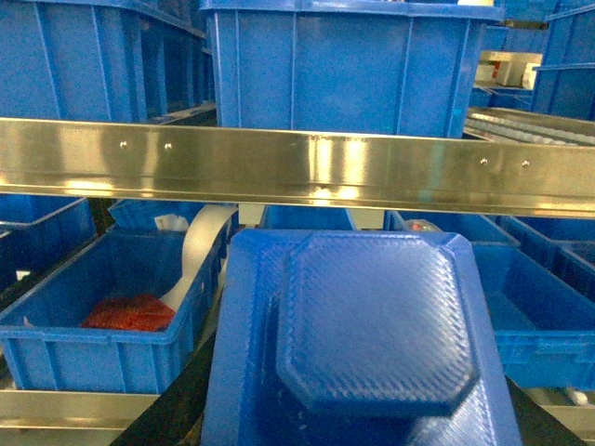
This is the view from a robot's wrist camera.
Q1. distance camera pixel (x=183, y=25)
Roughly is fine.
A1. Its depth is about 0.64 m.

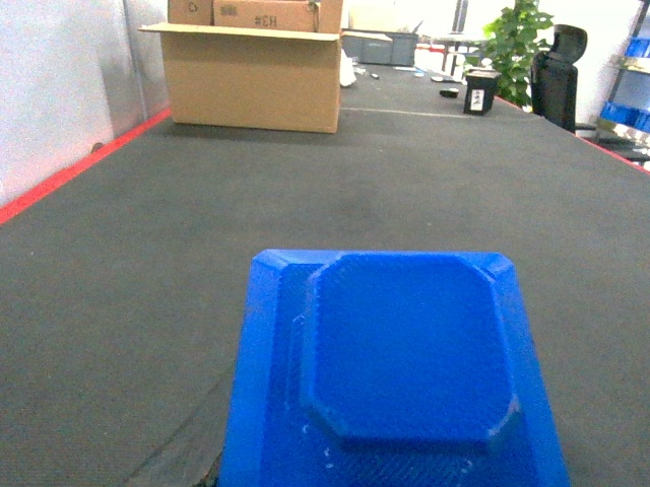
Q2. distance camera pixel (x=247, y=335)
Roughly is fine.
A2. Its depth is about 0.07 m.

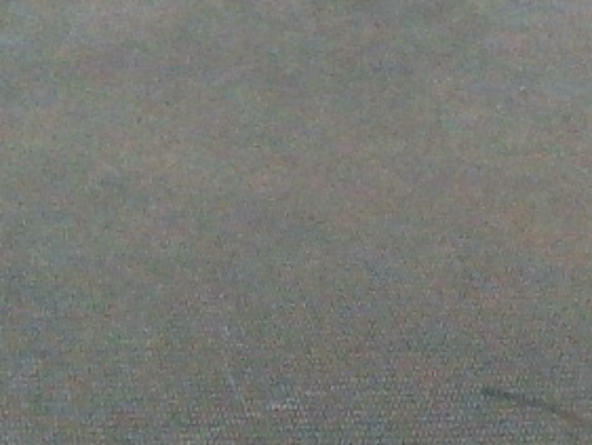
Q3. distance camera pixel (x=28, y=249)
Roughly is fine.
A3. Its depth is about 0.32 m.

